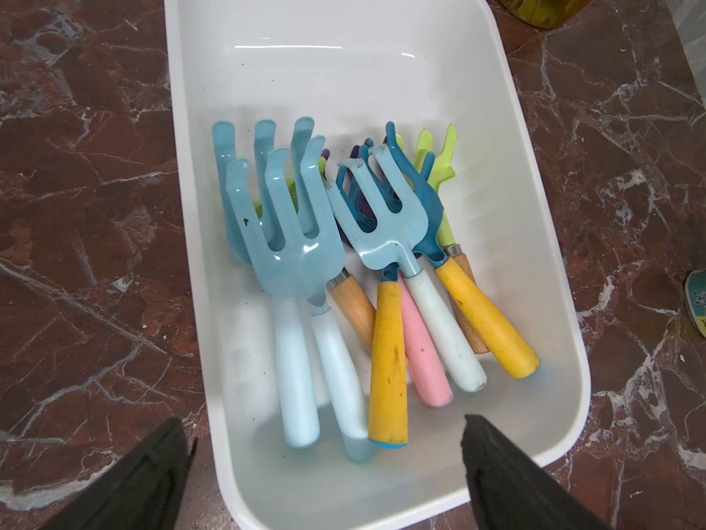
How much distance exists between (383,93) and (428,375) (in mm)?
242

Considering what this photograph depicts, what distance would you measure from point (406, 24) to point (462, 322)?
256 millimetres

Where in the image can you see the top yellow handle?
(389,349)

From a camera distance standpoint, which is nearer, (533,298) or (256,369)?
(256,369)

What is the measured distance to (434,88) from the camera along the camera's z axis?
0.299 meters

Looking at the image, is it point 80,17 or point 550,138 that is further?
point 550,138

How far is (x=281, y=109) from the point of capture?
0.835 ft

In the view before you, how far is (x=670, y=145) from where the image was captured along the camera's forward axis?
0.431 meters

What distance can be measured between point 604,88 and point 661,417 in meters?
0.363

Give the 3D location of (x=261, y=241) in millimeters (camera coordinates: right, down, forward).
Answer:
(-61, -14, 191)

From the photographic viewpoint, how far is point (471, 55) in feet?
0.870

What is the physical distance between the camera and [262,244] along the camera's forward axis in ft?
0.626

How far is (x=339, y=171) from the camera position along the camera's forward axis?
221 mm

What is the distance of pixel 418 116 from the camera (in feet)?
0.988

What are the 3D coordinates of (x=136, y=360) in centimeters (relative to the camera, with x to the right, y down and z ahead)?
(-15.1, 6.2, 19.2)

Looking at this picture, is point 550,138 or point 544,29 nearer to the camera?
point 550,138

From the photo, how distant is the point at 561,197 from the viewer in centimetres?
35.1

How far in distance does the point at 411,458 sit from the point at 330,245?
0.477ft
